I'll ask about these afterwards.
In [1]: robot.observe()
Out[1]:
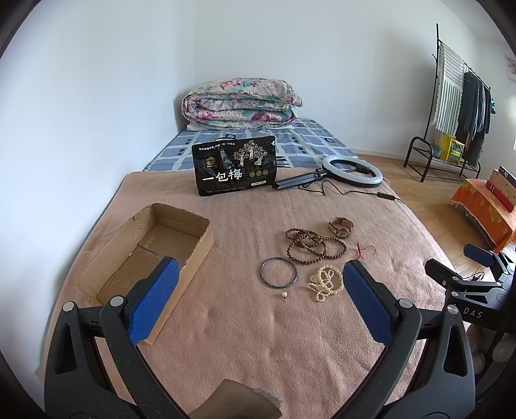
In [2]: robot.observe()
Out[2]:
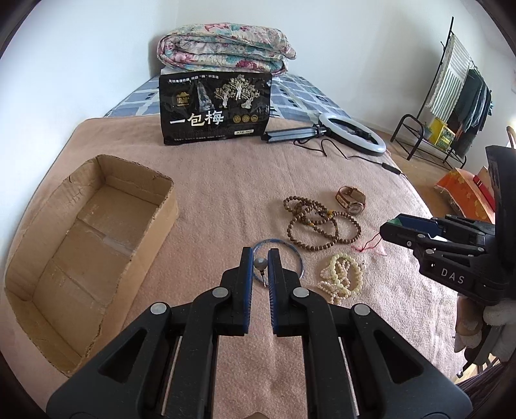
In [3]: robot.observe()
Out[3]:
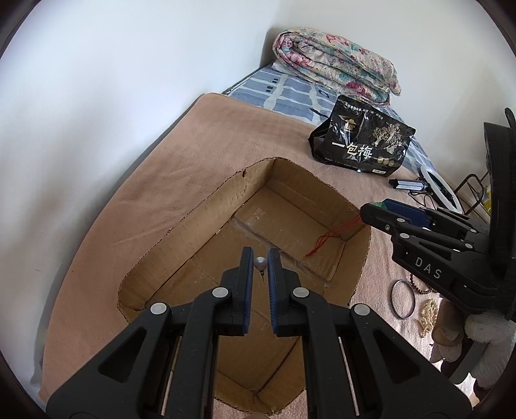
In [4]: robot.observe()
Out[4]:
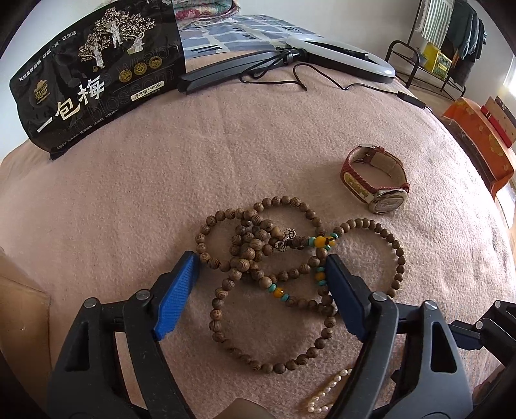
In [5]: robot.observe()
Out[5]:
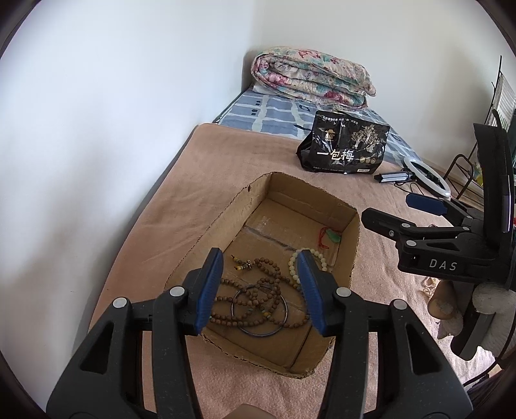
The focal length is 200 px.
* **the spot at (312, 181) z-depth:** 43.4 centimeters
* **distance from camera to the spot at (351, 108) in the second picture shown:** 160.6 centimeters
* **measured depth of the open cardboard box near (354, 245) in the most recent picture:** 24.3 centimeters
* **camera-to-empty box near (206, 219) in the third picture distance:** 20.9 centimeters
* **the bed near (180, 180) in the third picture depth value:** 28.4 centimeters
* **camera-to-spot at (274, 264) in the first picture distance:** 36.9 centimeters
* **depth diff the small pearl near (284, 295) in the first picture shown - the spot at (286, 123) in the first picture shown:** -89.7 centimeters
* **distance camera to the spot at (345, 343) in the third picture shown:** 5.9 centimeters
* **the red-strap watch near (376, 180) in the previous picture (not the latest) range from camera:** 14.7 centimeters
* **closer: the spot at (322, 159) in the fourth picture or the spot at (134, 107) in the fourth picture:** The spot at (322, 159) in the fourth picture
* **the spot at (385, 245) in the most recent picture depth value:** 32.3 centimeters
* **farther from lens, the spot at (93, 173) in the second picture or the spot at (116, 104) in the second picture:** The spot at (116, 104) in the second picture
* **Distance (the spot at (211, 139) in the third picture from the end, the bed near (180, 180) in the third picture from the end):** 12.0 centimeters
